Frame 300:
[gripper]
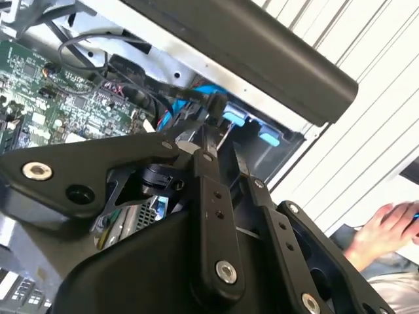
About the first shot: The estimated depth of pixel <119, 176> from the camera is 9 cm.
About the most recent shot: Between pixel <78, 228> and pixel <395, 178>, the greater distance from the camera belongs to pixel <395, 178>.
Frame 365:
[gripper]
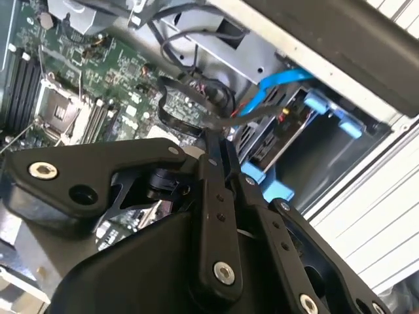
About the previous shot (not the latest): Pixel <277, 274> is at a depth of 8 cm.
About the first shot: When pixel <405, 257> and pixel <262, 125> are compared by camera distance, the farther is pixel <405, 257>.
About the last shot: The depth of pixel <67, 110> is 39 cm.
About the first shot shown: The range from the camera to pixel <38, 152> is 7 cm.
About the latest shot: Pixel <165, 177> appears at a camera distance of 11 cm.
